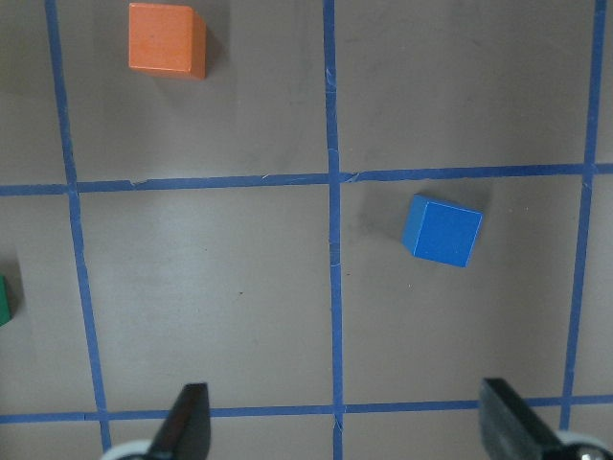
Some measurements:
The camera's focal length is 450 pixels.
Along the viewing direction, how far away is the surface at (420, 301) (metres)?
0.438m
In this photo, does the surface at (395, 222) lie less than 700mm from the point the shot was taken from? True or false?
True
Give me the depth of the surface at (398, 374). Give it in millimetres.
453mm
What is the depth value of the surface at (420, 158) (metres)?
0.410m
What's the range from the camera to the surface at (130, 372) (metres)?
0.453m
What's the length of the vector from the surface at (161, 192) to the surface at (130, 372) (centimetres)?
18.9cm
